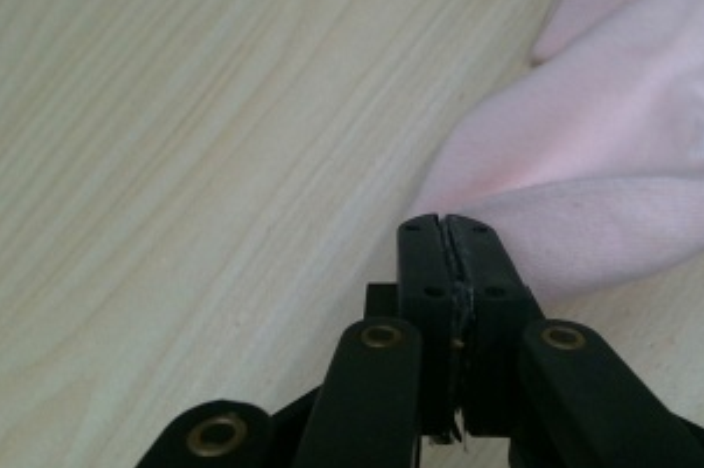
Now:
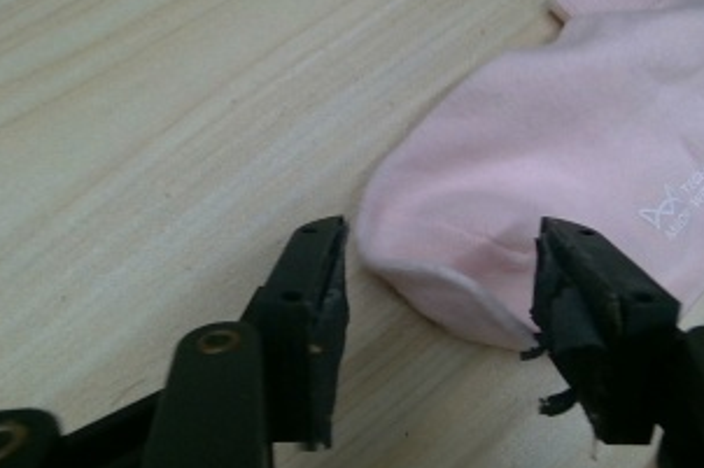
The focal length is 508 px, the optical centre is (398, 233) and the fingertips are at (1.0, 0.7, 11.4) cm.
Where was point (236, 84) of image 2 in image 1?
[266, 215]
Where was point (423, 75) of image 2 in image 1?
[421, 151]
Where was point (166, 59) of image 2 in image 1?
[208, 209]
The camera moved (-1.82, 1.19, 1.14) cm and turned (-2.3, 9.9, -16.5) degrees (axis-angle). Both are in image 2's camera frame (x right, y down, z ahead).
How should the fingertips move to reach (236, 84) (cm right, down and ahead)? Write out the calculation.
Match in image 1: (266, 215)
Lens distortion: small
With the camera's turn undone = (266, 215) rotated by (2.3, -9.9, 16.5) degrees = (182, 141)
Disparity in y = 141 − 84 = 57 px
Pixels from centre = 141 − 233 = -92 px
Depth = (focal length × move down − pixels from centre × move ahead) ÷ disparity = (508 × 1.19 − (-92) × 1.14) ÷ 57 = (604.52 − (-104.88)) ÷ 57 = 709.4 ÷ 57 = 12.4 cm
Right of the camera = (x − centre x) × depth ÷ focal length = (236 − 398) × 12.4 ÷ 508 = -4.0 cm
Down from the camera = (y − centre y) × depth ÷ focal length = (84 − 233) × 12.4 ÷ 508 = -3.6 cm
From the fingertips = (right, down, depth) − fingertips = (-4.0, -3.6, 12.4) − (1.0, 0.7, 11.4) = (-5.0, -4.3, 1.0) cm
Would closing now pinch that exact spot? no
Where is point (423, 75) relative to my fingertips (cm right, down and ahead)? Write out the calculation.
Match in image 1: (421, 151)
Lens distortion: small
With the camera's turn undone = (421, 151) rotated by (2.3, -9.9, 16.5) degrees = (360, 127)
Disparity in x = 360 − 423 = -63 px
Pixels from centre = 360 − 398 = -38 px
Depth = (focal length × move right − pixels from centre × move ahead) ÷ disparity = (508 × (-1.82) − (-38) × 1.14) ÷ (-63) = (-924.56 − (-43.32)) ÷ (-63) = -881.24 ÷ (-63) = 14.0 cm
Right of the camera = (x − centre x) × depth ÷ focal length = (423 − 398) × 14.0 ÷ 508 = 0.7 cm
Down from the camera = (y − centre y) × depth ÷ focal length = (75 − 233) × 14.0 ÷ 508 = -4.4 cm
From the fingertips = (right, down, depth) − fingertips = (0.7, -4.4, 14.0) − (1.0, 0.7, 11.4) = (-0.3, -5.1, 2.6) cm
Would closing now pinch that exact spot? no
